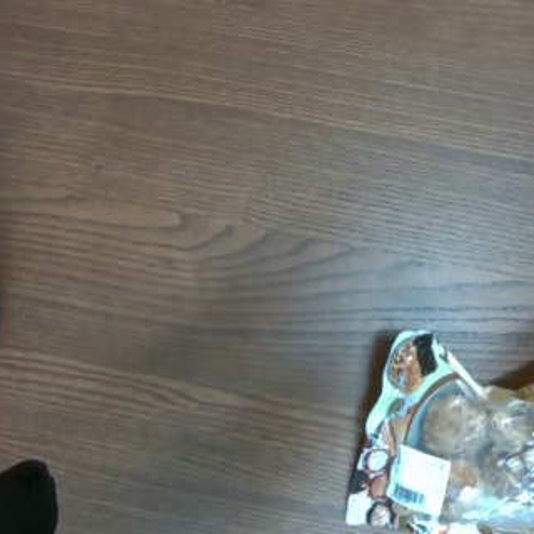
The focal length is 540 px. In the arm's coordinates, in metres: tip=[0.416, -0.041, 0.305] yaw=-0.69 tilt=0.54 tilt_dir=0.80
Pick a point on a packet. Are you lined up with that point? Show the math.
Packet: pixel (496, 466)
Spot straight below the gripper: (312, 381)
Error right in the picture ~ 0.127 m
Error up in the picture ~ -0.055 m
Picture right, in the arm's axes = (cos(yaw), sin(yaw)) = (cos(-0.69), sin(-0.69)) = (0.771, -0.637)
Picture up, in the arm's axes = (-sin(yaw), cos(yaw)) = (0.637, 0.771)
Move = error right * picture right + error up * picture up = 0.127 * (0.771, -0.637) + (-0.055) * (0.637, 0.771) = (0.063, -0.123) m
Goal = tip + move = (0.416, -0.041) + (0.063, -0.123) = (0.479, -0.164) m
Length of the move = sqrt(0.063**2 + (-0.123)**2) = 0.138 m
Lined up (within 0.02 m)? 0.138 >= 0.02, so no
